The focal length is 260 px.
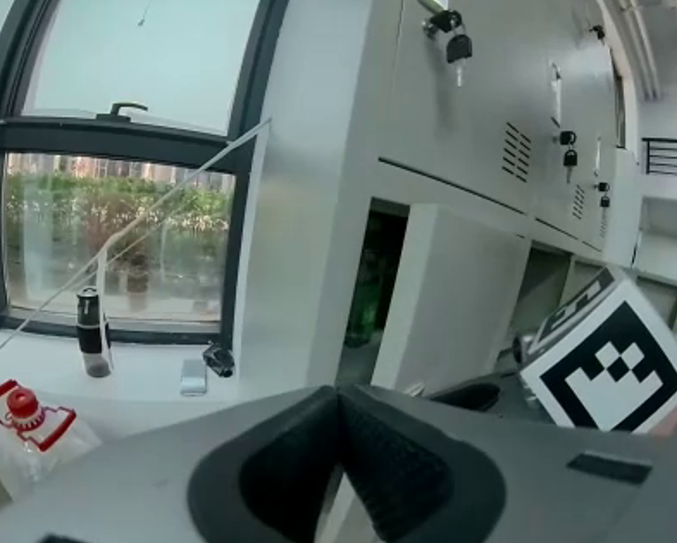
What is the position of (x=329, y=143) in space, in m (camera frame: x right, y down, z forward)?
(-0.007, -0.106, 0.202)

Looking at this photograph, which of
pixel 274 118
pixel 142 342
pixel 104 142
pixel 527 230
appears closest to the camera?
pixel 527 230

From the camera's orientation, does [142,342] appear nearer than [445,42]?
No

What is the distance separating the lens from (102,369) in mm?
500

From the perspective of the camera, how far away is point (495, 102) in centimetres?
23.3

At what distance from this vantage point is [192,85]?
0.640 metres

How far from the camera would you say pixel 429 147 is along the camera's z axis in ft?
0.686

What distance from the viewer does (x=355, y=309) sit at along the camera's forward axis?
0.365 meters

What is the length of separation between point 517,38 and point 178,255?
0.998 metres

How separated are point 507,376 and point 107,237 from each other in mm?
1019

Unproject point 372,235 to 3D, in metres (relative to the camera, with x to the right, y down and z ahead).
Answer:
(0.049, -0.051, 0.363)

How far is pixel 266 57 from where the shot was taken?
26.22 inches

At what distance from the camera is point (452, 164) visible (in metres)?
0.225

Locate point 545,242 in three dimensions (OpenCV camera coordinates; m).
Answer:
(0.332, -0.042, 0.353)

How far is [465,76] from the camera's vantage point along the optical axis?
207 mm

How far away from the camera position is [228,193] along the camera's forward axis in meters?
0.802

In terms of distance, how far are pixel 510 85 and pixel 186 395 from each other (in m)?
0.924

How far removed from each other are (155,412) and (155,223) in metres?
0.569

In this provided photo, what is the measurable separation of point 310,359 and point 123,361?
79.3 cm

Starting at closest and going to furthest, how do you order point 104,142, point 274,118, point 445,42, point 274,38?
point 445,42 < point 274,118 < point 104,142 < point 274,38

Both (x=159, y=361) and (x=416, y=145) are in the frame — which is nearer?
(x=416, y=145)

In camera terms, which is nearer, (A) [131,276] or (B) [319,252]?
(B) [319,252]

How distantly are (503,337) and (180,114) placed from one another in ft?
3.280
